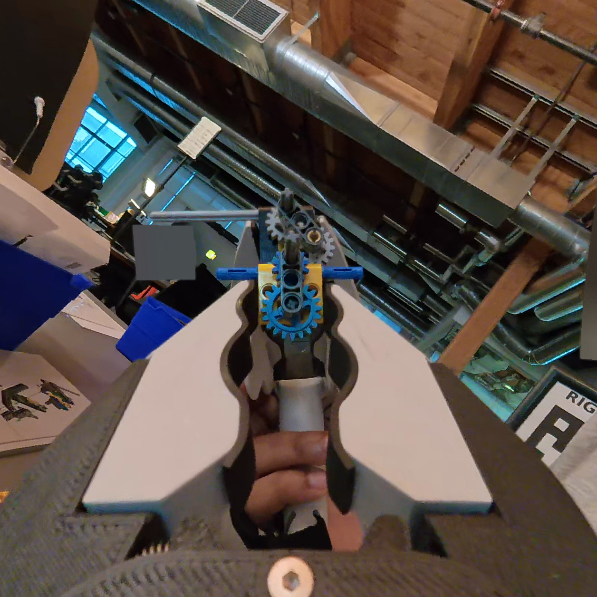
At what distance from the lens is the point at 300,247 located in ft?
0.513

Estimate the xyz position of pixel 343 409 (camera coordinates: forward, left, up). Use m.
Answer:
(0.079, -0.010, -0.024)

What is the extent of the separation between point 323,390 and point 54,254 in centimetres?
27.0

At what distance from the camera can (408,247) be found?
198.87 inches

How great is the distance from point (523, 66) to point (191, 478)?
353.9 cm

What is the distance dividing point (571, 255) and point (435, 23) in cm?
194.8

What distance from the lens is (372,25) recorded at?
333.2 cm

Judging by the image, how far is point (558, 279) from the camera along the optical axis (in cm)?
267.5

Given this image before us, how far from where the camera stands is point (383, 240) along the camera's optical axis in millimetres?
4940

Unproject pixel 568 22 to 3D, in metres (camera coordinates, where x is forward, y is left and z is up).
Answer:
(2.392, -1.606, 1.626)

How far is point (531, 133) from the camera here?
3058mm

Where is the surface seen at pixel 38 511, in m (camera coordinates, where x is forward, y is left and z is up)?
(0.060, 0.042, -0.035)

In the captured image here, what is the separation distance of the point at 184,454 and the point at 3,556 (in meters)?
0.029

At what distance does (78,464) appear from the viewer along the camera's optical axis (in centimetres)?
6.7

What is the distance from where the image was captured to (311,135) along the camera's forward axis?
4.899 meters

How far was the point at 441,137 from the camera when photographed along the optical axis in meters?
2.843

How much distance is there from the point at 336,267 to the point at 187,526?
4.88 inches
